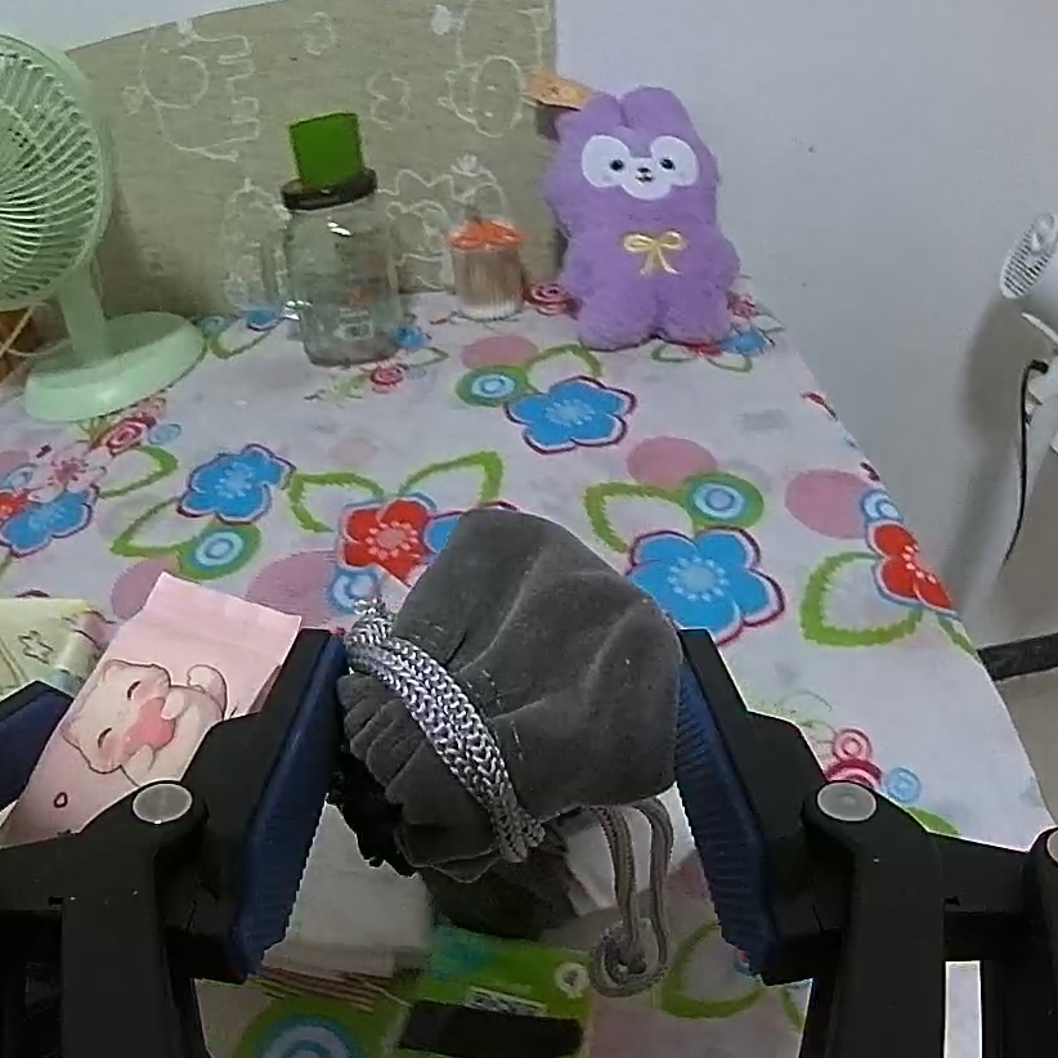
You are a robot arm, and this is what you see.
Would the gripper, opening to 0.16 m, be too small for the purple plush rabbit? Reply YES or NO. NO
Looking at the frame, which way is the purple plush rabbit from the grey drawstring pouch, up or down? Up
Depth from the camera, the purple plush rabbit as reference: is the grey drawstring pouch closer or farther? Closer
